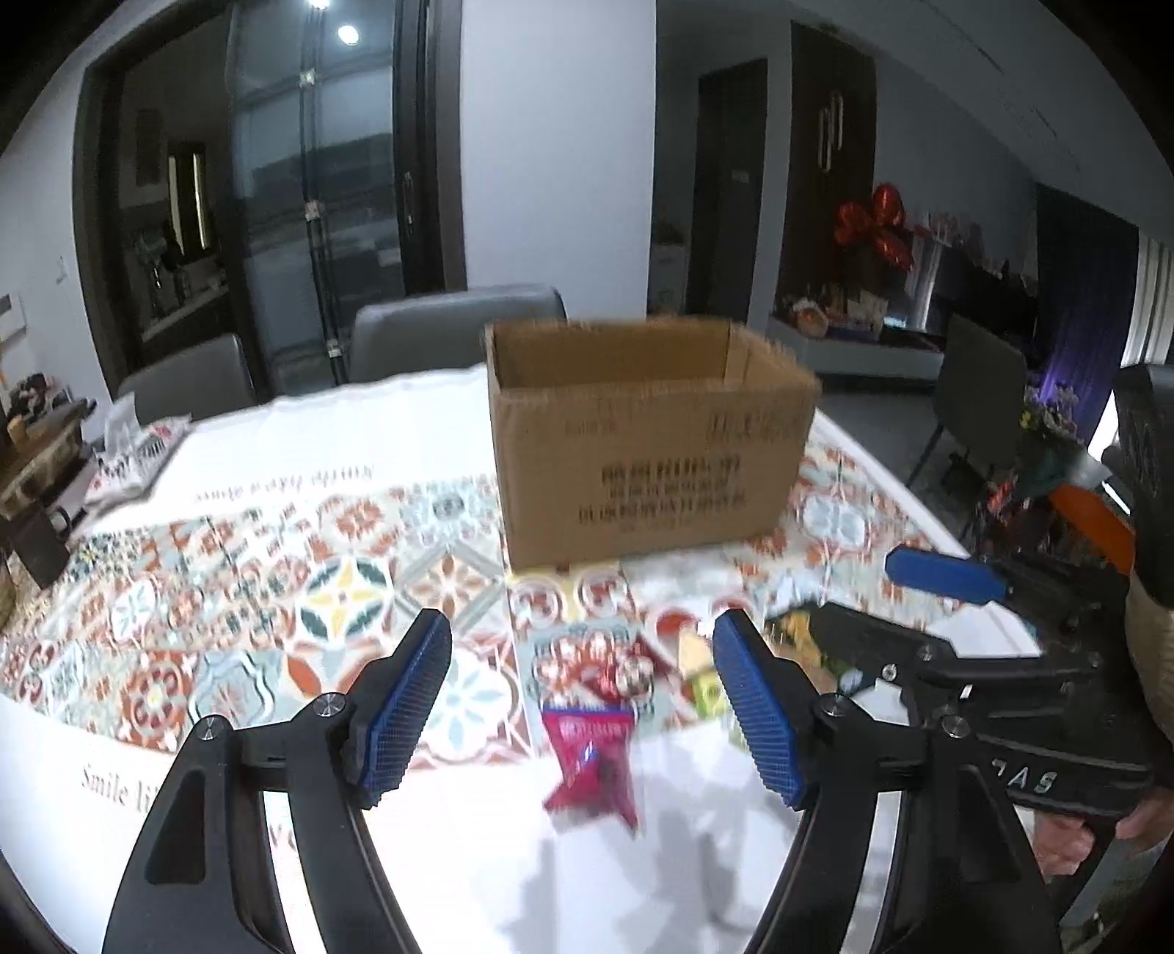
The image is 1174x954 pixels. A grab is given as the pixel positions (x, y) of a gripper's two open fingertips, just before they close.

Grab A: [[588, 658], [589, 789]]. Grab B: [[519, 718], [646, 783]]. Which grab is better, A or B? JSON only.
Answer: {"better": "B", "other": "finger_hits_object"}

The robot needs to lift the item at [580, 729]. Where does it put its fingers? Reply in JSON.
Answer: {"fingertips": [[525, 798], [650, 733]]}

